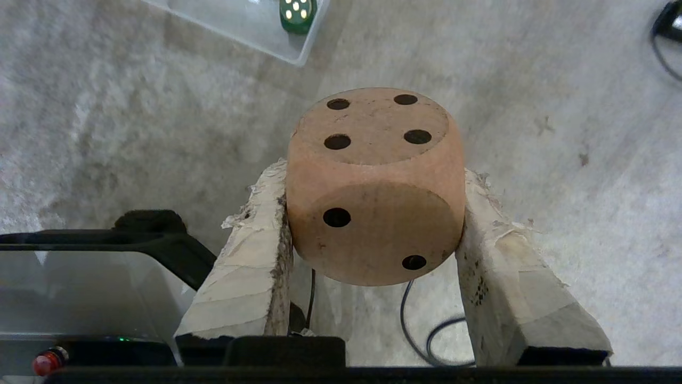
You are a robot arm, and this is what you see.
what's the real distance pixel [56, 60] to pixel [28, 174]
A rough figure will do. Write numbers in words. two hundred seven millimetres
From where this photo was taken, how far away is pixel [56, 60]? A rough figure will do. Write numbers in words. five hundred seventy-one millimetres
Under 300 millimetres from the camera, pixel [594, 182]? no
Check if pixel [28, 174] is closer to camera than pixel [76, 291]. no
Say which is nearer to the lens: pixel [578, 163] or pixel [96, 270]. pixel [96, 270]
what depth is pixel [413, 38] at
A rough figure will do. Write numbers in words. five hundred thirty-five millimetres
